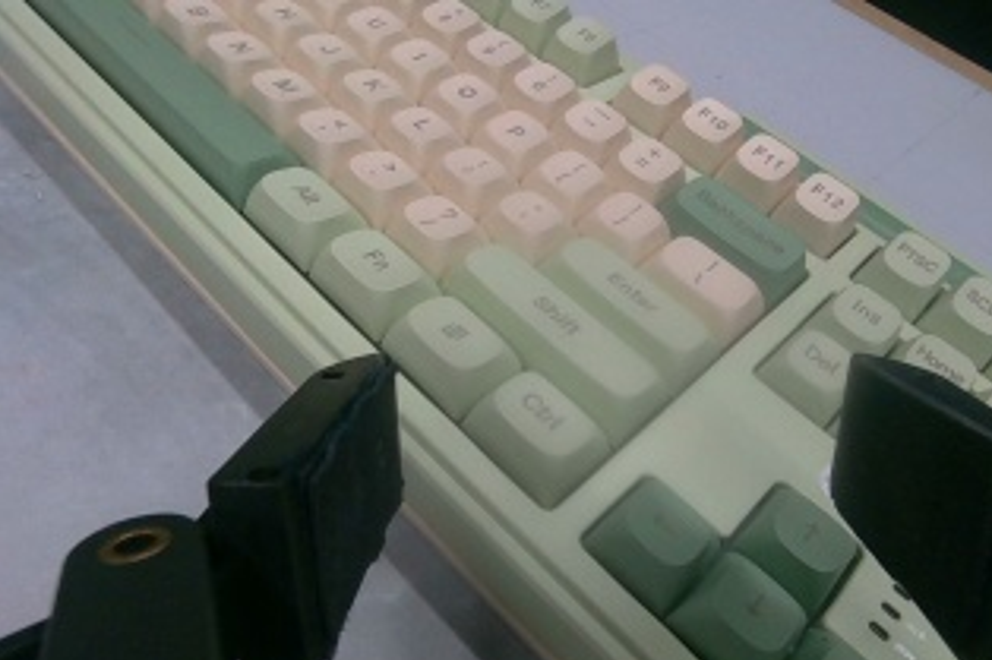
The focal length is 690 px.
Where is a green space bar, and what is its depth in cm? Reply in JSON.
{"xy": [210, 127], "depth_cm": 15.2}
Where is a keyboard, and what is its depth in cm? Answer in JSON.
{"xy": [437, 187], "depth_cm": 16.0}
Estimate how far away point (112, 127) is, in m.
0.157
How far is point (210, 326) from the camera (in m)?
0.153
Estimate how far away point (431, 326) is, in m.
0.130
